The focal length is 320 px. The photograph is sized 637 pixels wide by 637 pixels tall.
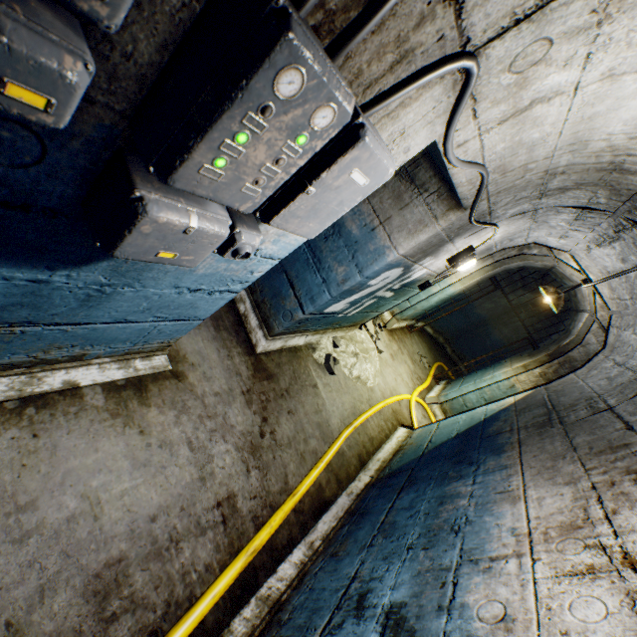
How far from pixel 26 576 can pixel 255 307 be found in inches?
88.2

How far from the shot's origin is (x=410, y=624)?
1337mm

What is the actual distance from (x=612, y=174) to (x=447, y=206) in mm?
884

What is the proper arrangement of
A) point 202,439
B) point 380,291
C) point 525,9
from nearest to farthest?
point 525,9 < point 202,439 < point 380,291

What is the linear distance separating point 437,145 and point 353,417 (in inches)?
127

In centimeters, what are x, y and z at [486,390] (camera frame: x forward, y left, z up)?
(577, -304, -131)

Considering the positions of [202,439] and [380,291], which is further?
[380,291]

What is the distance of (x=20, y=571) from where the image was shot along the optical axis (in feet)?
4.31

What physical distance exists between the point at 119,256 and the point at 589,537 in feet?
6.72

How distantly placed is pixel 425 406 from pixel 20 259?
6.05 meters

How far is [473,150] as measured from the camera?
1.43 metres

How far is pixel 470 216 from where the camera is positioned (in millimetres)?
2127

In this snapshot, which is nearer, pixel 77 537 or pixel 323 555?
pixel 77 537

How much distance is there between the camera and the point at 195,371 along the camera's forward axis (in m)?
2.44

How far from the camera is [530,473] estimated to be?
2049mm

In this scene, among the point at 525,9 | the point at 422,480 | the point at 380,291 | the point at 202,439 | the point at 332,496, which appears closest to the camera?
the point at 525,9

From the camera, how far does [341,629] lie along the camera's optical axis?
149cm

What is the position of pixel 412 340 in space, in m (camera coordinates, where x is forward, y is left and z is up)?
(7.59, -2.24, -0.53)

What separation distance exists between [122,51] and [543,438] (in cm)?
312

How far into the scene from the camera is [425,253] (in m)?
2.72

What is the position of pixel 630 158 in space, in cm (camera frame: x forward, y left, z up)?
(162, -158, 81)

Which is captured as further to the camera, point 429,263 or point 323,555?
point 429,263

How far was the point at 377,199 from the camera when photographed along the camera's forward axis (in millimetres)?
2488
